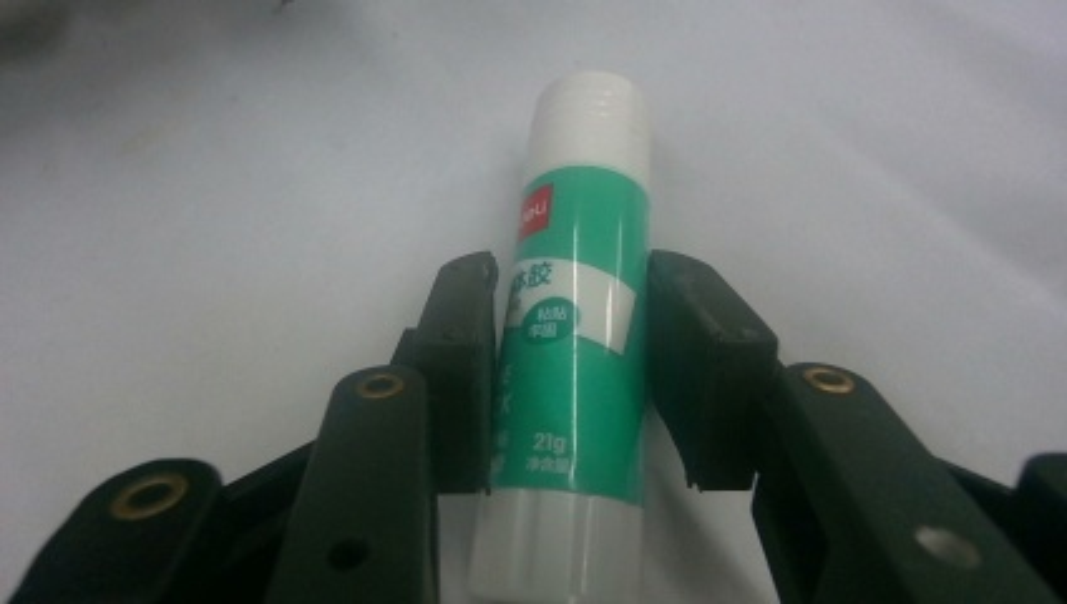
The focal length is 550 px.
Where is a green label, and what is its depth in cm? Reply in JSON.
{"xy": [567, 408], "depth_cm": 7.3}
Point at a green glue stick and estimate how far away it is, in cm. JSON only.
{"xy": [557, 534], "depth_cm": 6.7}
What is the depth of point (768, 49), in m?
0.15
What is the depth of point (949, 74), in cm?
14.5
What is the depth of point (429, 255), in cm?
11.9
